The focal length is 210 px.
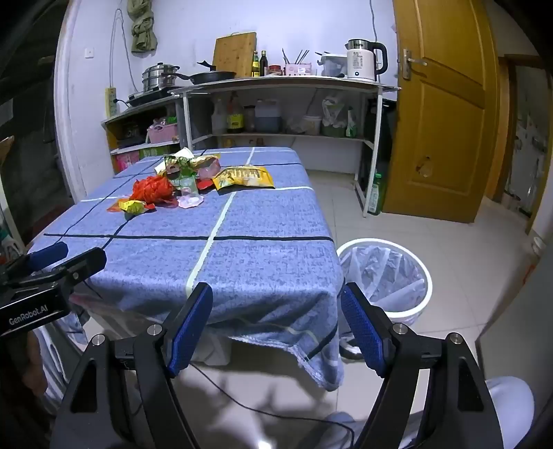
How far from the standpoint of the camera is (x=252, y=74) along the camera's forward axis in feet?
3.602

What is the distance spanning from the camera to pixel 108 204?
35.3cm

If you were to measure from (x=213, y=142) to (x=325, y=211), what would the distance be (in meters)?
0.908

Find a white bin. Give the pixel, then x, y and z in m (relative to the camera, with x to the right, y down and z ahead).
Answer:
(387,276), at (0.298, 0.118, 0.503)

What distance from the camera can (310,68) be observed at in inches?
35.93

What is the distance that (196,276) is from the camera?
198 millimetres

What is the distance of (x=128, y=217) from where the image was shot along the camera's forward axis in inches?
11.99

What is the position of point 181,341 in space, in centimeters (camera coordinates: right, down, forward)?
(-3.5, 4.1, 6.7)

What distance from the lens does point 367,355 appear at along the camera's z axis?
0.070 m

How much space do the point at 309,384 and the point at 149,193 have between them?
0.562m

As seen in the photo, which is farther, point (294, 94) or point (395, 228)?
point (294, 94)

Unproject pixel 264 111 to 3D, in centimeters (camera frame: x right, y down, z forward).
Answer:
(-7.1, -74.3, 116.8)

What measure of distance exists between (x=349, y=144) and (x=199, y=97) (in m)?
1.045

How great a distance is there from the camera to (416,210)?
110.0 cm

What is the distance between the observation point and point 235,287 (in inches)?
7.45

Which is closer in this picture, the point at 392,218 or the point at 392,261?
the point at 392,261

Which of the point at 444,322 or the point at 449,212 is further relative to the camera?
the point at 449,212

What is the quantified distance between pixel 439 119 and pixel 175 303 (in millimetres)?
1349
